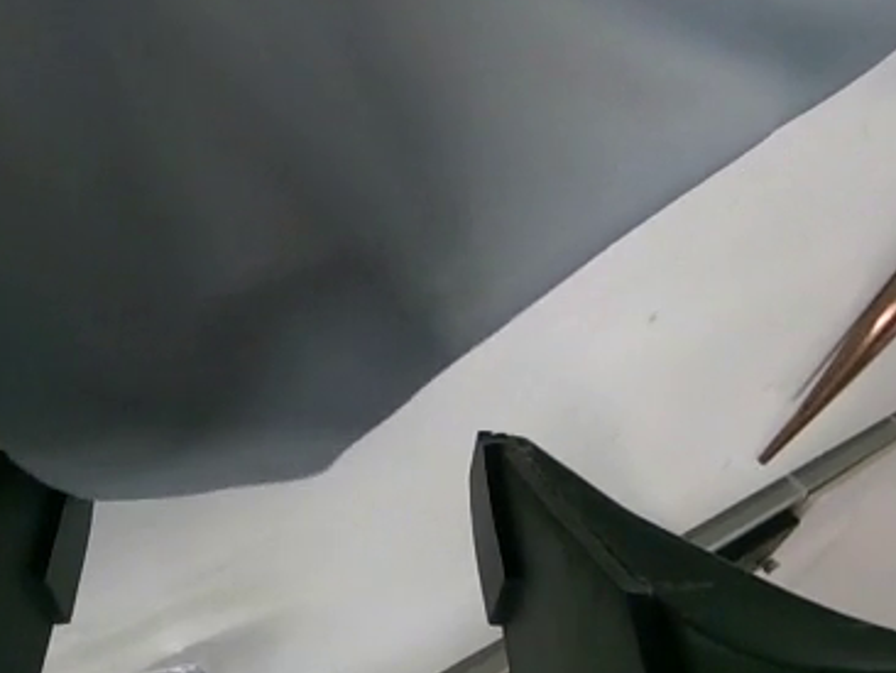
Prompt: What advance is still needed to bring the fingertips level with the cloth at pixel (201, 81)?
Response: roughly 0.3 inches

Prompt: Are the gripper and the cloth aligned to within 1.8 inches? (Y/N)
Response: N

